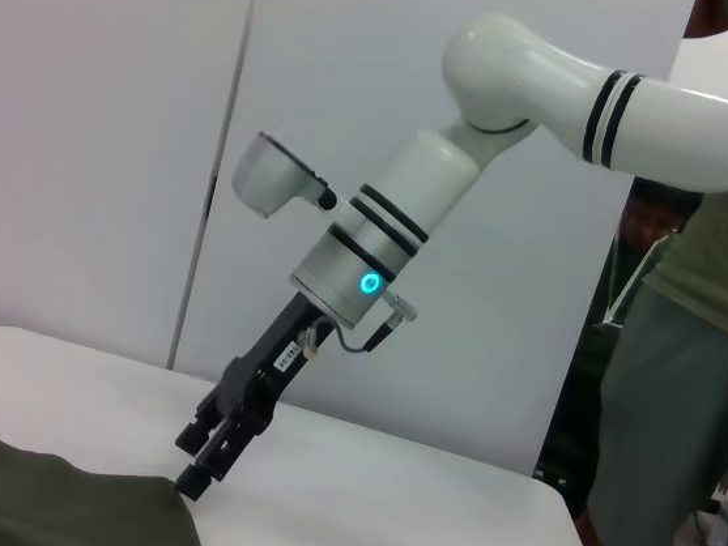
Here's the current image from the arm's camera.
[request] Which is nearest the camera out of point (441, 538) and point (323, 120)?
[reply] It's point (441, 538).
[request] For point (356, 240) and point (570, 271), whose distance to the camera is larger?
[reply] point (570, 271)
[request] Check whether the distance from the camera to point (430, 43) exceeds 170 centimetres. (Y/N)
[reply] N
